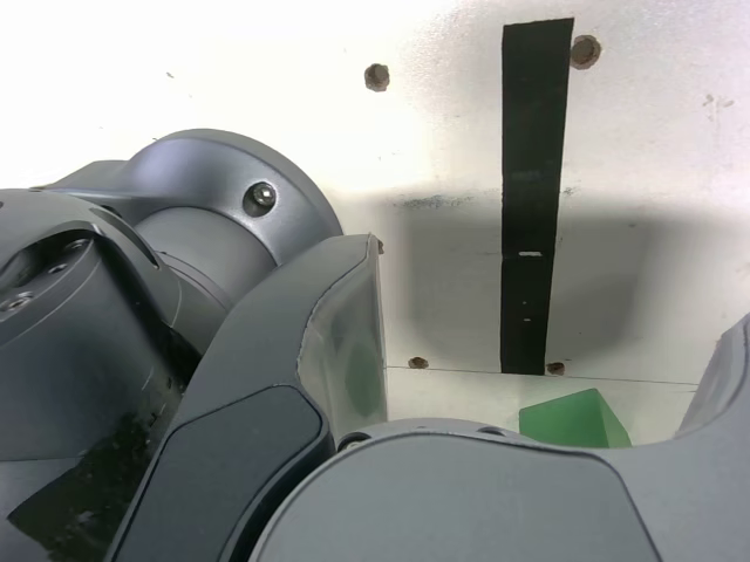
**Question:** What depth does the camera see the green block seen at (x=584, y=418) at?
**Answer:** 21.1 cm

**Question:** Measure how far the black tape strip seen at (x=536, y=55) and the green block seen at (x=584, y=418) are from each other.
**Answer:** 15.9 cm

